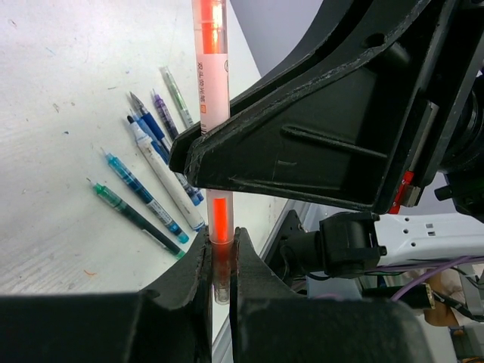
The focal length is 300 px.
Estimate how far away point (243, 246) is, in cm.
11.2
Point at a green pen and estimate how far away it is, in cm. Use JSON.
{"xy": [104, 193], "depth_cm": 23.9}
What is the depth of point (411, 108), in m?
0.12
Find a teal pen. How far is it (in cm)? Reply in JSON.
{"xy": [115, 162], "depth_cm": 25.5}
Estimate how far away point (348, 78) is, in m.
0.11
